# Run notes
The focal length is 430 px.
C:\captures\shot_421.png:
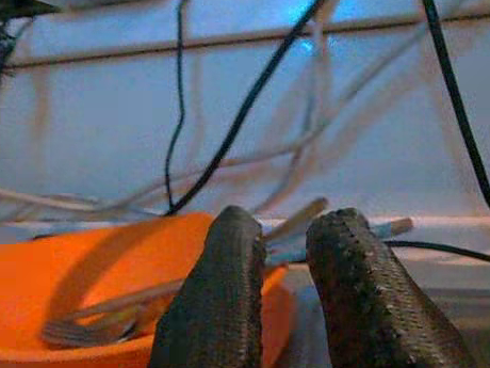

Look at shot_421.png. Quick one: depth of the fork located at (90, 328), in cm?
approx. 26.9 cm
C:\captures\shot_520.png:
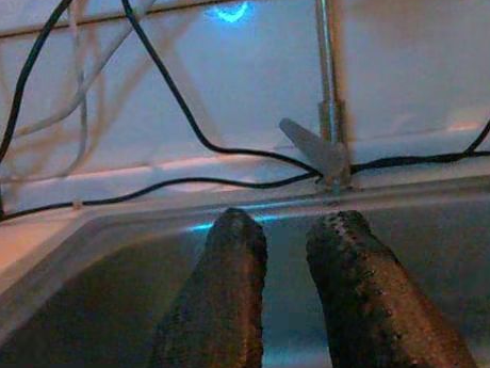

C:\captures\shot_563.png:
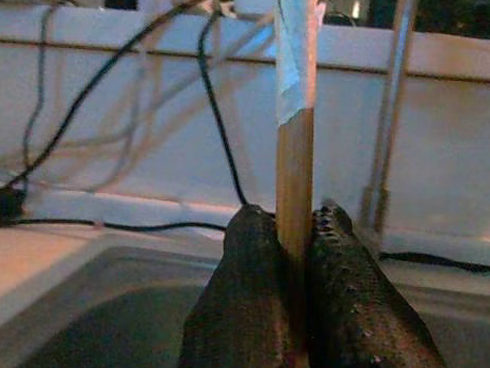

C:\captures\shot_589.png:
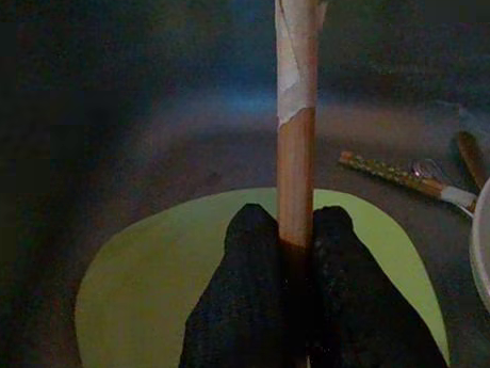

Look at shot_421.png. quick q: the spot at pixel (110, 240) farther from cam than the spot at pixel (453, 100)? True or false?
true
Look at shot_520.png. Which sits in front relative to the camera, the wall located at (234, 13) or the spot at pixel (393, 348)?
the spot at pixel (393, 348)
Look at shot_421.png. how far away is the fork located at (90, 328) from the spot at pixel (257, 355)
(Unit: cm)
approx. 23.8 cm
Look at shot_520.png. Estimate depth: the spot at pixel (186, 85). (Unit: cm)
approx. 47.2 cm
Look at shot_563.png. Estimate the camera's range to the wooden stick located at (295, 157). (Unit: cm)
approx. 7.9 cm
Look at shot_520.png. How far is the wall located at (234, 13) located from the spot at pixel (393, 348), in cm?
approx. 43.8 cm
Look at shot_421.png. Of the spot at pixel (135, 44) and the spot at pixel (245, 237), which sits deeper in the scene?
the spot at pixel (135, 44)
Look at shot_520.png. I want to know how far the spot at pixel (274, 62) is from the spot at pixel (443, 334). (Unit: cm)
approx. 42.2 cm
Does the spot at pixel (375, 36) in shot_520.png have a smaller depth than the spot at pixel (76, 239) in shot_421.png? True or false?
false
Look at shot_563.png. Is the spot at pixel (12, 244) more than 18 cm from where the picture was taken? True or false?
true
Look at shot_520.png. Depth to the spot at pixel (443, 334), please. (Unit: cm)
approx. 6.1 cm
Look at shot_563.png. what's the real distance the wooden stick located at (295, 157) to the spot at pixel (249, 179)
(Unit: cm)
approx. 39.7 cm
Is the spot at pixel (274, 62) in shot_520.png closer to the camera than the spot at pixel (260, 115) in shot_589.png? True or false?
false
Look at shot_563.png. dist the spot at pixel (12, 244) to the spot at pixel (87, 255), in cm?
approx. 8.2 cm
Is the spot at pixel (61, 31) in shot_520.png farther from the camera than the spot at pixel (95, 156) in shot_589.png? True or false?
true
